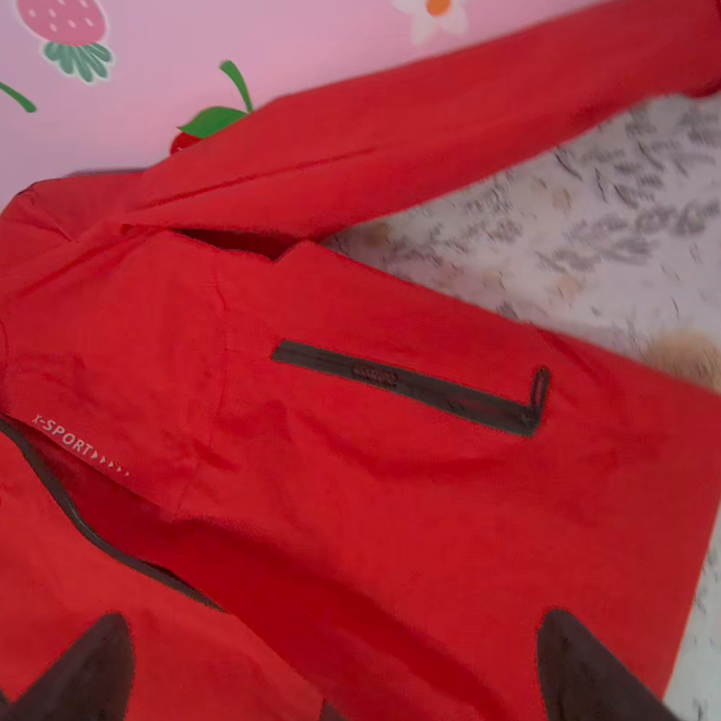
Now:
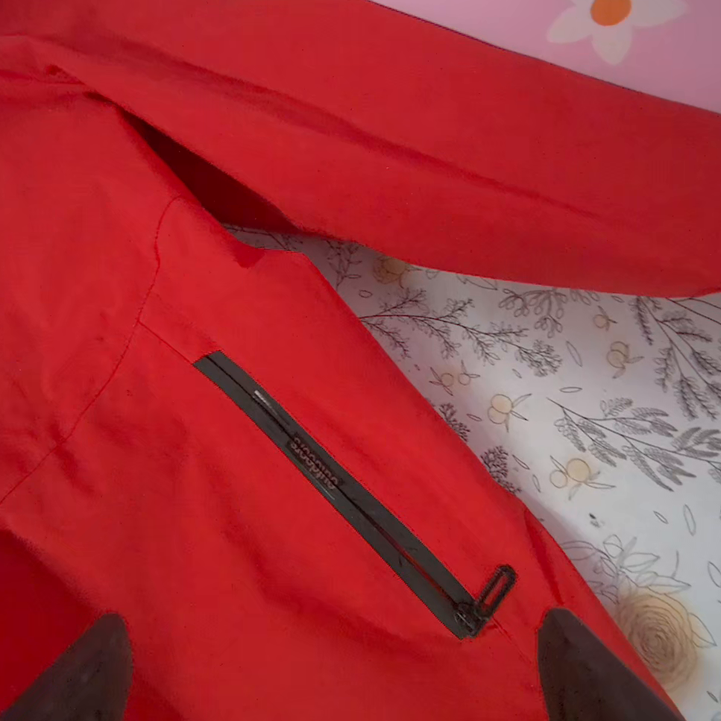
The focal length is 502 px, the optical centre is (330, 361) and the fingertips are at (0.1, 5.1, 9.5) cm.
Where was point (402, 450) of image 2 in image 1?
[433, 335]
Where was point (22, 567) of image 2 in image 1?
[209, 533]
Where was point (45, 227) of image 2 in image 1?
[150, 324]
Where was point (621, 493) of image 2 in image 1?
[608, 284]
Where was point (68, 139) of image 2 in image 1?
[146, 263]
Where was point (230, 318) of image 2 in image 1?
[282, 314]
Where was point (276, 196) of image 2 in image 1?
[281, 224]
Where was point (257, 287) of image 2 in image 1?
[293, 284]
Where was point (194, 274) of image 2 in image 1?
[251, 299]
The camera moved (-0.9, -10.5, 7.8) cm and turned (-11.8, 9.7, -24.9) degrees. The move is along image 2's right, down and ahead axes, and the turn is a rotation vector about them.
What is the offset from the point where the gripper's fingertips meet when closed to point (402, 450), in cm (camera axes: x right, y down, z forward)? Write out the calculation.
Same point in image 1: (433, 335)
Lens distortion: small
With the camera's turn undone = (433, 335) rotated by (11.8, -9.7, 24.9) degrees = (374, 262)
Shift in y = 262 - 450 = -188 px
Pixels from centre = 262 - 361 = -99 px
Depth = (focal length * move down - pixels from centre * move ahead) / shift = (502 * (-10.5) - (-99) * 7.8) / (-188) = (-5271 - (-772.2)) / (-188) = -4498.8 / (-188) = 23.9 cm
Right of the camera ~ 3.4 cm
Down from the camera ~ 3.9 cm
From the fingertips = (right, down, depth) - fingertips = (3.4, 3.9, 23.9) - (0.1, 5.1, 9.5) = (3.3, -1.2, 14.4) cm
Between the fingers? no
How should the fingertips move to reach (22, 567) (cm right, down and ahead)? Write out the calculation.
Same point in image 1: (209, 533)
Lens distortion: small
With the camera's turn undone = (209, 533) rotated by (11.8, -9.7, 24.9) degrees = (81, 348)
Shift in y = 348 - 567 = -219 px
Pixels from centre = 348 - 361 = -13 px
Depth = (focal length * move down - pixels from centre * move ahead) / shift = (502 * (-10.5) - (-13) * 7.8) / (-219) = (-5271 - (-101.4)) / (-219) = -5169.6 / (-219) = 23.6 cm
Right of the camera ~ -14.5 cm
Down from the camera ~ 9.0 cm
From the fingertips = (right, down, depth) - fingertips = (-14.5, 9.0, 23.6) - (0.1, 5.1, 9.5) = (-14.6, 3.9, 14.1) cm
Between the fingers? no
